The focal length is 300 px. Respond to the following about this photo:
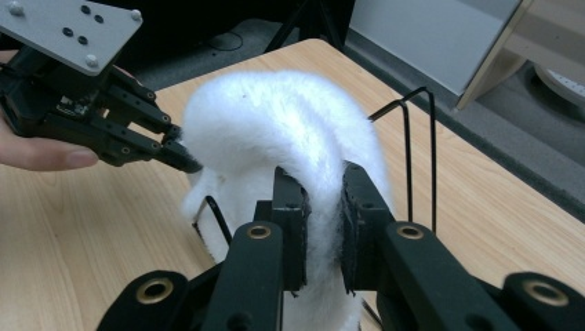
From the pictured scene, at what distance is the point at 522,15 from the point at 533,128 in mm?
535

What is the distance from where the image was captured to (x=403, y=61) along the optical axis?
150.8 centimetres

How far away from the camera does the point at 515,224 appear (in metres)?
0.340

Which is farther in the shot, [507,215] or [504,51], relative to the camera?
[504,51]

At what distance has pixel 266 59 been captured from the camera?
1.684 ft

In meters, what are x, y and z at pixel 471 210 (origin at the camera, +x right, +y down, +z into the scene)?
(0.209, 0.053, 0.348)

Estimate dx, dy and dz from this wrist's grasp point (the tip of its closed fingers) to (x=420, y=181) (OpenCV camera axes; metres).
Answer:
(0.149, 0.013, 0.257)

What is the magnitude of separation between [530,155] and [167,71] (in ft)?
5.572

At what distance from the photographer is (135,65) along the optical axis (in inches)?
56.75

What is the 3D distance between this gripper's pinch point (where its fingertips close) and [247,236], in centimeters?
5.0

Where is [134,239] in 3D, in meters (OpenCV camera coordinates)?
(-0.160, 0.075, 0.303)

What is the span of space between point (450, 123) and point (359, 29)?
28.61 inches

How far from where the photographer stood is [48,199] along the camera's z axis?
1.072 ft

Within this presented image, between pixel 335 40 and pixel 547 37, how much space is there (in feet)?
2.705

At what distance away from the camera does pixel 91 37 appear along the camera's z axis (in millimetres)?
164

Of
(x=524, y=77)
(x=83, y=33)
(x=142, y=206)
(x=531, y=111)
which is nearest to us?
(x=83, y=33)

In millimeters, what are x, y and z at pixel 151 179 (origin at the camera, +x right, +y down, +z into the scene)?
(-164, 17, 349)

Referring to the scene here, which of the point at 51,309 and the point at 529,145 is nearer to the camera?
the point at 51,309

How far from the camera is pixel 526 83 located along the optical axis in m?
1.558

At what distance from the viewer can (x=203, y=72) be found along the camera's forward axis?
1.519 m

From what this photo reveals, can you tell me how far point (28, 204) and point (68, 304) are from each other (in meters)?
0.132

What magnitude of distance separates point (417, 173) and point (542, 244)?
0.489 ft

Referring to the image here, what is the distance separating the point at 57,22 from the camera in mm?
155

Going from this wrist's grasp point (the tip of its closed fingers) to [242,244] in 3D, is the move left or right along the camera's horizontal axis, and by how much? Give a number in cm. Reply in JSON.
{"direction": "left", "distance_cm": 2.0}

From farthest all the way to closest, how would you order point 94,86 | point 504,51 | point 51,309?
point 504,51 > point 51,309 > point 94,86

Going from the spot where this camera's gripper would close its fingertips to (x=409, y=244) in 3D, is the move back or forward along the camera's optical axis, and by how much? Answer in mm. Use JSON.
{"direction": "back", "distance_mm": 49}

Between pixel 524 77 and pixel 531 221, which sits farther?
pixel 524 77
